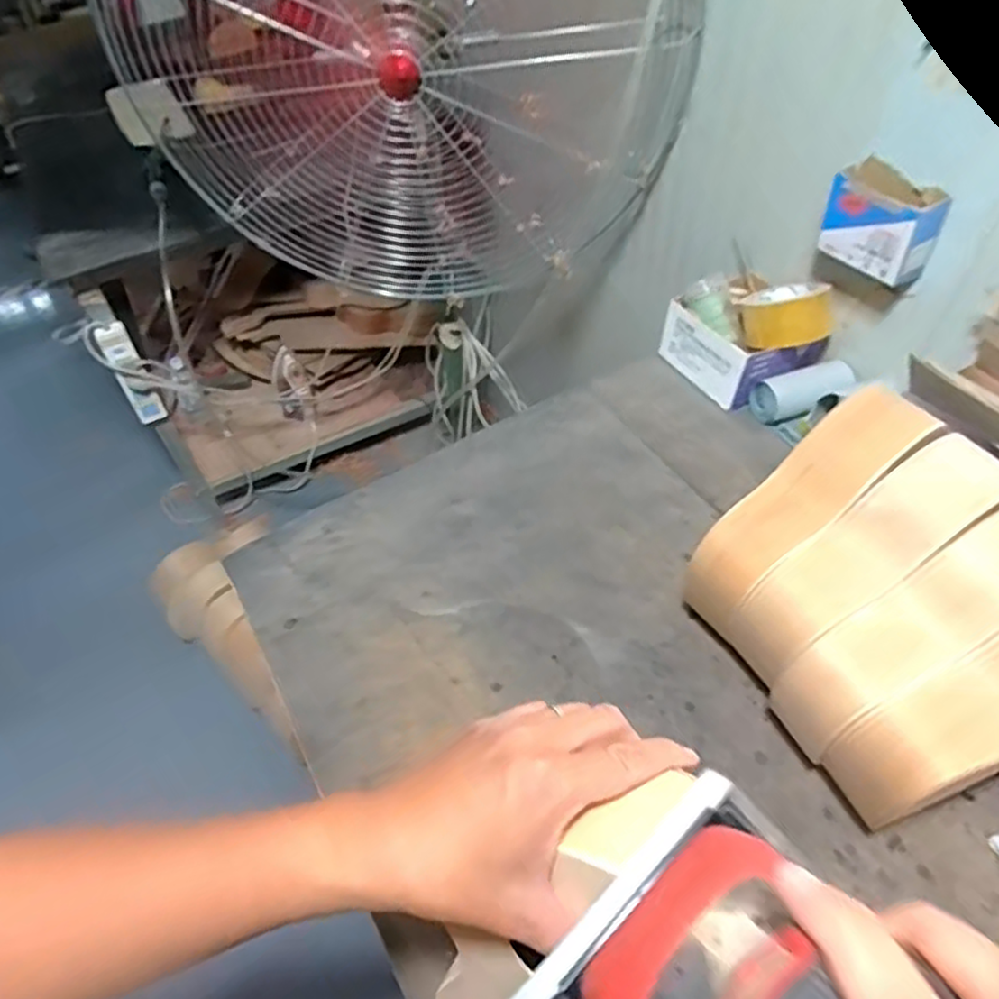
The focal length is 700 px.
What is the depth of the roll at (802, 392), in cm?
90.5
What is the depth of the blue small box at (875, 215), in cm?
76.8
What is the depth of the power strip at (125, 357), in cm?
144.8
